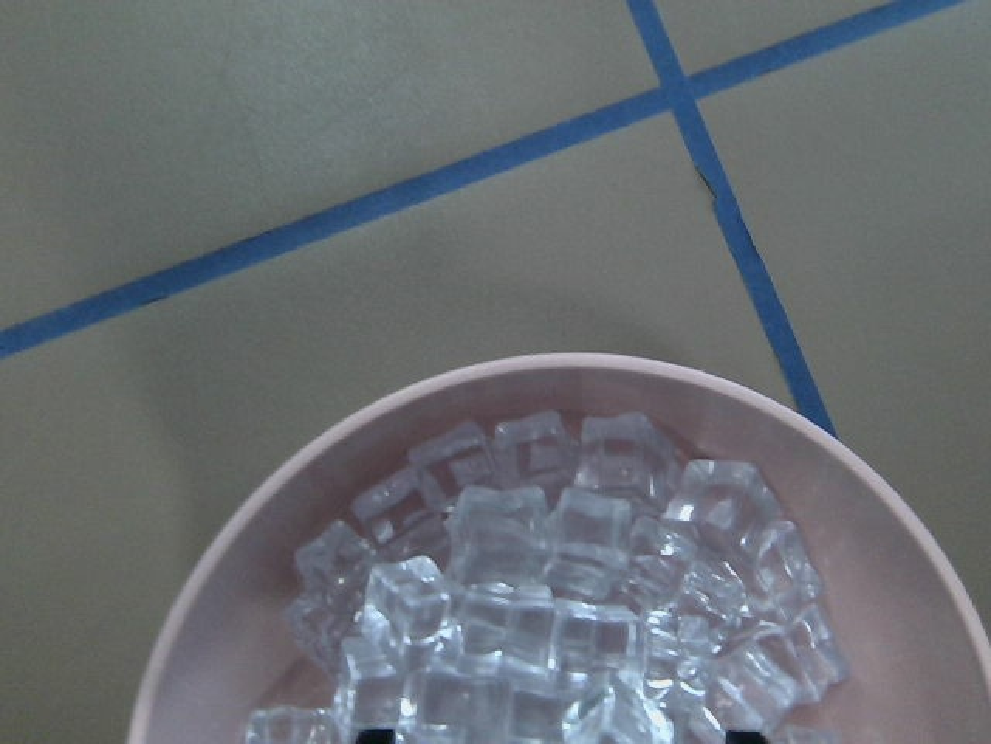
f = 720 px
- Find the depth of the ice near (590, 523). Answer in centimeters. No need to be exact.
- 20 centimeters.
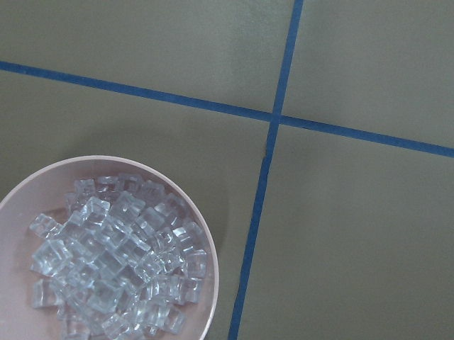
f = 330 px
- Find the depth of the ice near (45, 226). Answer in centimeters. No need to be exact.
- 32 centimeters.
